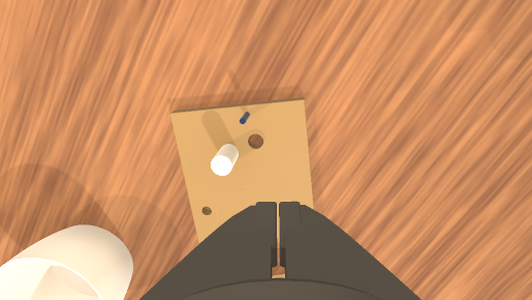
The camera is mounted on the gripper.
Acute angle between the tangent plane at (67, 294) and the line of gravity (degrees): 16
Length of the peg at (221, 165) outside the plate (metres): 0.028
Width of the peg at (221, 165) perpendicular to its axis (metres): 0.016
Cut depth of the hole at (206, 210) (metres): 0.009
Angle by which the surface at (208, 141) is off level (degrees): 0
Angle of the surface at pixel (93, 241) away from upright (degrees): 10
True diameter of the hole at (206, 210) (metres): 0.009
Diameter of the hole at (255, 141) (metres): 0.013
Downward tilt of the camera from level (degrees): 70
